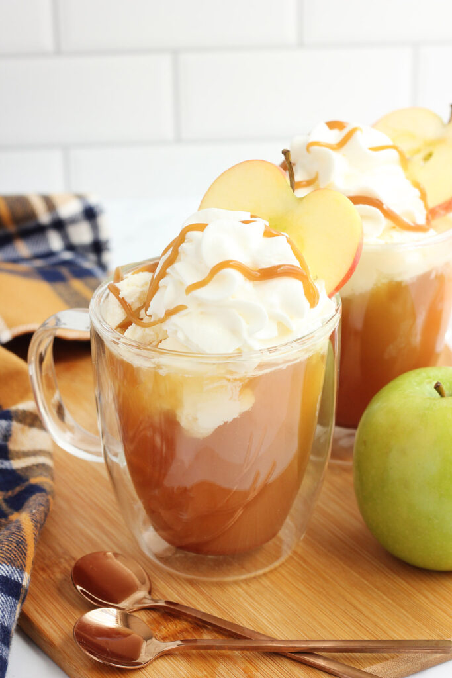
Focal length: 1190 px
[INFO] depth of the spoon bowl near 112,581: 465mm
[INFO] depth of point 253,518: 477mm
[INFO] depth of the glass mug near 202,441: 444mm
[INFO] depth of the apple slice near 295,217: 468mm
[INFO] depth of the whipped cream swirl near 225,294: 429mm
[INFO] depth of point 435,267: 525mm
